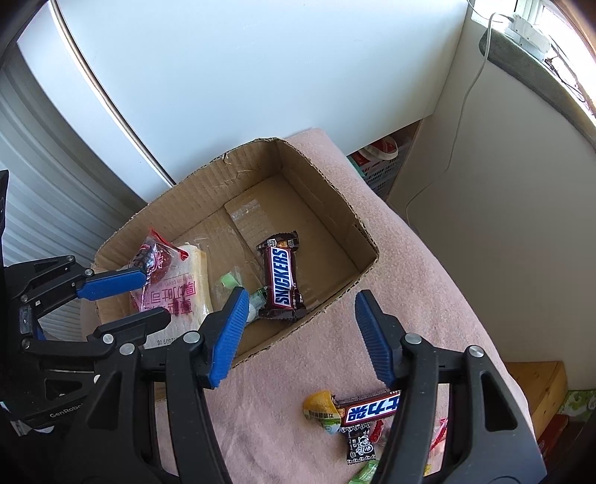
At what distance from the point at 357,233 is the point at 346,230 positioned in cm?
2.2

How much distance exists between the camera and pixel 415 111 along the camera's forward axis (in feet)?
1.434

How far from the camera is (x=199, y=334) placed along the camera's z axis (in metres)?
0.076

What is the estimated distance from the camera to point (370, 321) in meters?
0.091

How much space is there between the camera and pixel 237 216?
0.246m

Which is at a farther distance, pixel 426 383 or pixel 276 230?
pixel 276 230

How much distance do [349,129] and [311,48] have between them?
192 millimetres

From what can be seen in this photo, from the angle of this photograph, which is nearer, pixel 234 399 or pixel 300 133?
pixel 234 399

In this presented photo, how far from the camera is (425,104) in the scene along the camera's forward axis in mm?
433

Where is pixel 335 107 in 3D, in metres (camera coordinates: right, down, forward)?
(0.054, -0.197, 0.310)

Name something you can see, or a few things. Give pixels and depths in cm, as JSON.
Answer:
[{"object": "cardboard box", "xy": [327, 193], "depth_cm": 20.0}, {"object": "pink cloth", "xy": [428, 279], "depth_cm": 20.9}]

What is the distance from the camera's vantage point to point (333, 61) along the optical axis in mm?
232

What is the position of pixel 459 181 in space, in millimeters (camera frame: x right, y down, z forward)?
(441, -148, 510)

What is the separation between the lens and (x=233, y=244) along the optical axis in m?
0.237

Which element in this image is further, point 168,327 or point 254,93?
point 254,93

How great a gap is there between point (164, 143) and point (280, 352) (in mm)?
244

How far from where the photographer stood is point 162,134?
191 mm

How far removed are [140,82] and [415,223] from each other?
0.886 metres
